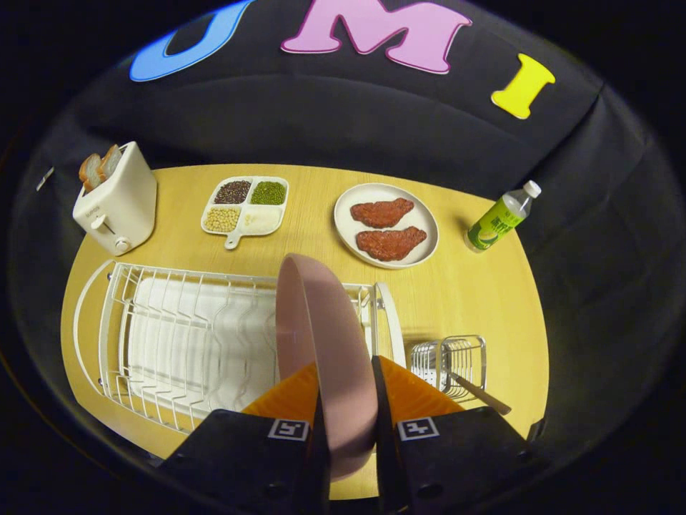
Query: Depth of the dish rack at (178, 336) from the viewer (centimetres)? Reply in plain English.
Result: The dish rack at (178, 336) sits 26.2 cm from the camera.
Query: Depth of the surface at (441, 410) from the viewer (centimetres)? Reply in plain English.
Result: The surface at (441, 410) sits 7.0 cm from the camera.
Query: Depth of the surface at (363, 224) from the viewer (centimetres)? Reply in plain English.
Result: The surface at (363, 224) sits 42.7 cm from the camera.
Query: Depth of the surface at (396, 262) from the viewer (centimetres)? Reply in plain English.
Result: The surface at (396, 262) sits 38.9 cm from the camera.
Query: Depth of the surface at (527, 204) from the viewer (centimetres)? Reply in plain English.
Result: The surface at (527, 204) sits 30.6 cm from the camera.
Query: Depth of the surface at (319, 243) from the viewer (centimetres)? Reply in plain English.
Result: The surface at (319, 243) sits 39.6 cm from the camera.
